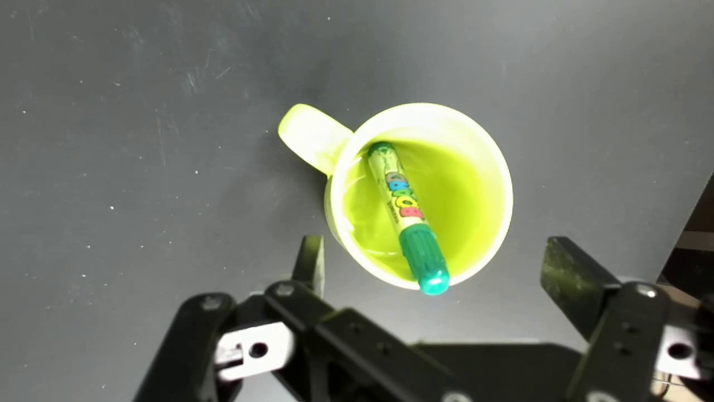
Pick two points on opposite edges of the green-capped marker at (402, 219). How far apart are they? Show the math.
Actual span ≈ 1.6 cm
Endpoints: (392, 224), (422, 212)
Apparent span = √((422 - 392)² + (224 - 212)²) = 32 px
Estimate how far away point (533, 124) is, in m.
0.301
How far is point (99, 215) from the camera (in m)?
0.260
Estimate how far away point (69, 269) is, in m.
0.257
